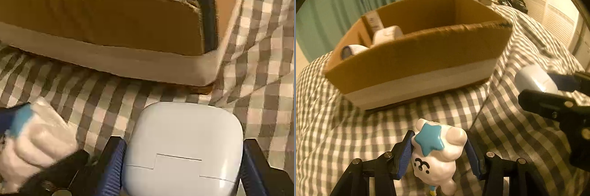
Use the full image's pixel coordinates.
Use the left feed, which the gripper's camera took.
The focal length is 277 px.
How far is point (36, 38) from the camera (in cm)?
19.1
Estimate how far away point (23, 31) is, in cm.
18.9
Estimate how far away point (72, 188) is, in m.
0.076
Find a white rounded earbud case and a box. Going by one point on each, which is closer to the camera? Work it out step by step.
White rounded earbud case: at (183, 157), depth ~ 10.0 cm
Box: at (112, 23), depth ~ 14.7 cm
Depths: 10.0 < 14.7
Answer: white rounded earbud case
